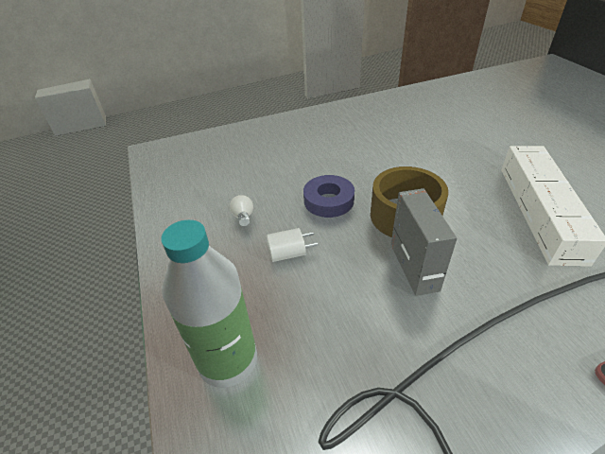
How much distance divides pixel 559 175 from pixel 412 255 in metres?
0.248

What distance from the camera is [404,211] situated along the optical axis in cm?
42.4

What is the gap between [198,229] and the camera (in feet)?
0.901

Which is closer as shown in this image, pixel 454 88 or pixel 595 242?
pixel 595 242

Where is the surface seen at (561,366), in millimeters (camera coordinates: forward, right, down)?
(366, 240, 129)

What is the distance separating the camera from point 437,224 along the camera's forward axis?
390mm

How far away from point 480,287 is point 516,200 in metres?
0.171

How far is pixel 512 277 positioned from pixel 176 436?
0.380m

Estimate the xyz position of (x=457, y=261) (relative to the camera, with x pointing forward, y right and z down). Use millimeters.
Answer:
(464, 181, 41)

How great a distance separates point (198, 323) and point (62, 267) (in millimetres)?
1718

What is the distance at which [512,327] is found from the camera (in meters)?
0.398

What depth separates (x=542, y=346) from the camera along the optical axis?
381 mm

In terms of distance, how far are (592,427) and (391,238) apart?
25.2cm

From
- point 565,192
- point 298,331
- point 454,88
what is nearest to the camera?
point 298,331

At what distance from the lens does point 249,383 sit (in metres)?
0.369

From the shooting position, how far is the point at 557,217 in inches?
17.74

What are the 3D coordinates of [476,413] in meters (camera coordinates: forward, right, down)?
(0.339, 0.150, 0.160)

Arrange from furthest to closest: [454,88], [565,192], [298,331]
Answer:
[454,88] > [565,192] > [298,331]

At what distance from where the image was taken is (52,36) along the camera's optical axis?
2.330 metres

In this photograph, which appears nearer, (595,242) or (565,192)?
(595,242)

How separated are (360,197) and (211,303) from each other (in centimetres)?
32.5

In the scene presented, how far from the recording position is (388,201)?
475 mm

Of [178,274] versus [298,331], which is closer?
[178,274]
